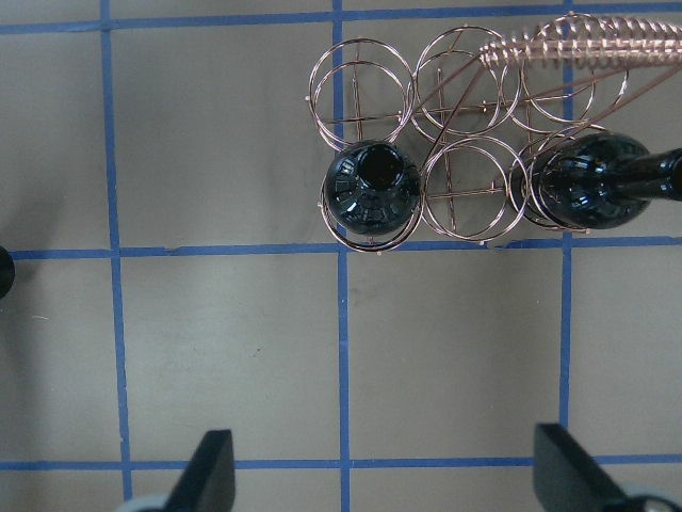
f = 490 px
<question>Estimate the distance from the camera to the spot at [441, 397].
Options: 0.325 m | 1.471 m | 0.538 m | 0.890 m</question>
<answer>0.538 m</answer>
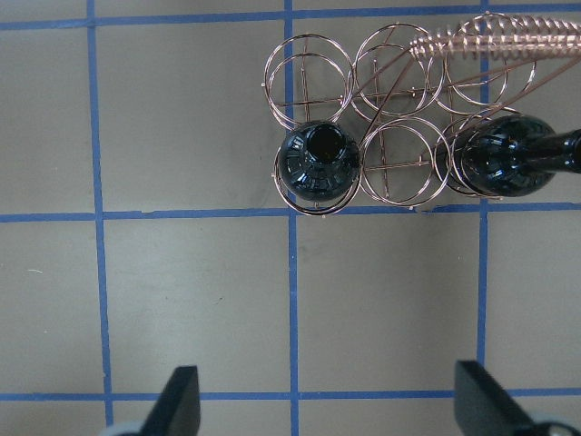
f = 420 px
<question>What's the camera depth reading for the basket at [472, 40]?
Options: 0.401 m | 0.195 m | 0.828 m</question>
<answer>0.195 m</answer>
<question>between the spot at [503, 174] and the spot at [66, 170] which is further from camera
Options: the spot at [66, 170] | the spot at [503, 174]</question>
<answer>the spot at [66, 170]</answer>
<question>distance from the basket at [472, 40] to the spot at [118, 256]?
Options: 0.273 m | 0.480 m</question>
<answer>0.480 m</answer>
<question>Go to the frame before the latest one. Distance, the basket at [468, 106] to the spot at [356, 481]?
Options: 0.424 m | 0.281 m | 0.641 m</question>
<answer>0.424 m</answer>
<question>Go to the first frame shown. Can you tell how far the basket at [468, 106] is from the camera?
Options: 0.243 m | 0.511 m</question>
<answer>0.511 m</answer>
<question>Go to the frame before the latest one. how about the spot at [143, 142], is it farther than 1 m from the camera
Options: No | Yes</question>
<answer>No</answer>
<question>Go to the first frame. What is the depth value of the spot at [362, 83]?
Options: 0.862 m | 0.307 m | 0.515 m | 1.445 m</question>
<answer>0.515 m</answer>
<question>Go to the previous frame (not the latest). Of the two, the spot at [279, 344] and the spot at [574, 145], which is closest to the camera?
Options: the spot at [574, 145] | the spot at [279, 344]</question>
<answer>the spot at [574, 145]</answer>
